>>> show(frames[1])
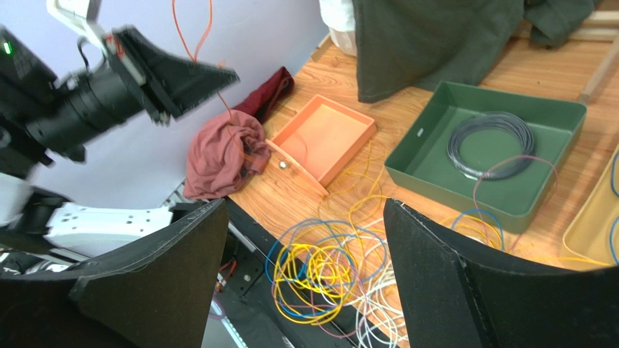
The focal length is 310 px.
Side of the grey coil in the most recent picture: right.
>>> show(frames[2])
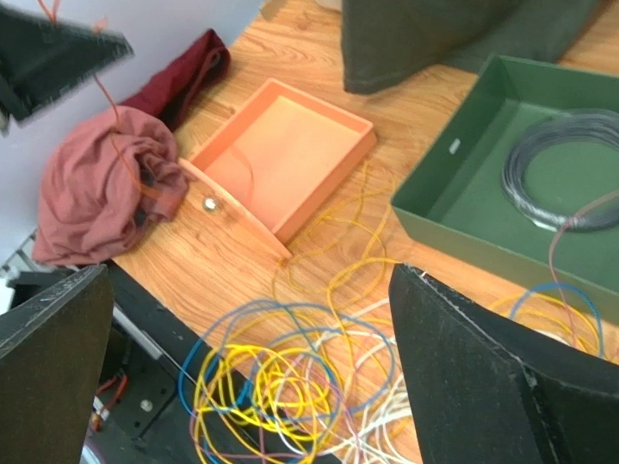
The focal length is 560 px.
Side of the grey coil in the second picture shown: right.
